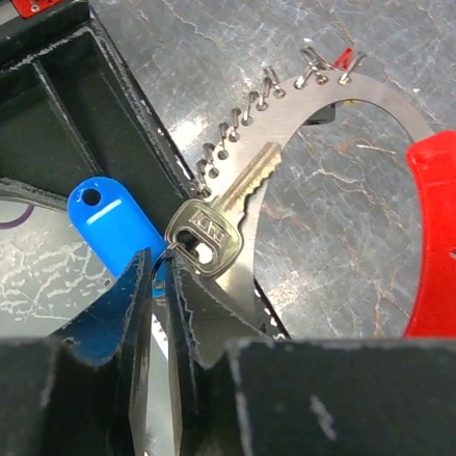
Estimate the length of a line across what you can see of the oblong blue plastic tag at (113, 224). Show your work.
Physical span: about 2.1 cm
Endpoints: (88, 243), (138, 206)
Span in pixels = sqrt((138 - 88)^2 + (243 - 206)^2) = 62 px
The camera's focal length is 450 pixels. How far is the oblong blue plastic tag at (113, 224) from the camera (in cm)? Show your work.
Distance = focal length * physical span / span in pixels = 450 * 2.1 / 62 = 15.2 cm
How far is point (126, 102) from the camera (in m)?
0.156
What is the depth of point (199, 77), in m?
0.453
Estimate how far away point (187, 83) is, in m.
0.458
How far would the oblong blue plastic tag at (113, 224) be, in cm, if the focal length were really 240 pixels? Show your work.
Distance = focal length * physical span / span in pixels = 240 * 2.1 / 62 = 8.1 cm
